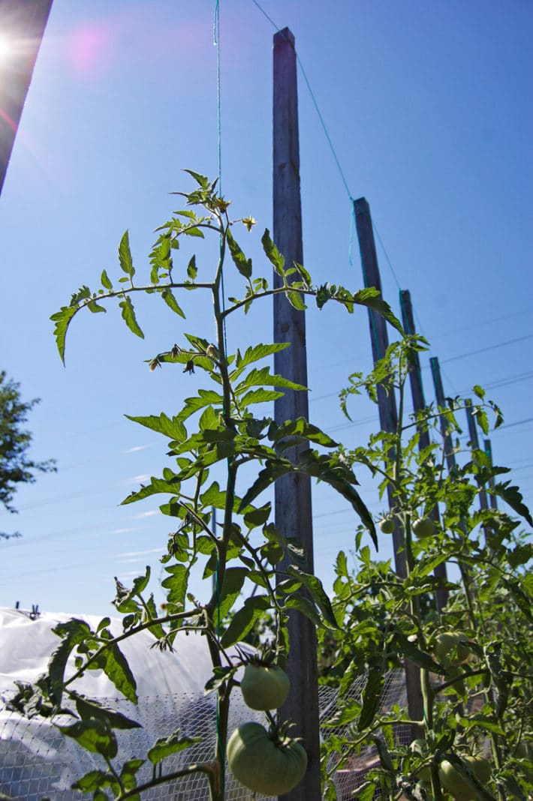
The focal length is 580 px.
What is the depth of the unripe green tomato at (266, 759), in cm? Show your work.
Endpoints: (227, 742), (302, 780)
Real size: about 10.0 cm
Apparent size = sqrt((302 - 227)^2 + (780 - 742)^2) = 84 px
Distance from the camera = focal length * real size / apparent size = 580 * 10.0 / 84 = 69.0 cm
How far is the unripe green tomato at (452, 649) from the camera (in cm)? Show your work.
Endpoints: (434, 649), (470, 649)
Real size: about 10.8 cm
Apparent size = 470 - 434 = 36 px
Distance from the camera = focal length * real size / apparent size = 580 * 10.8 / 36 = 174.0 cm
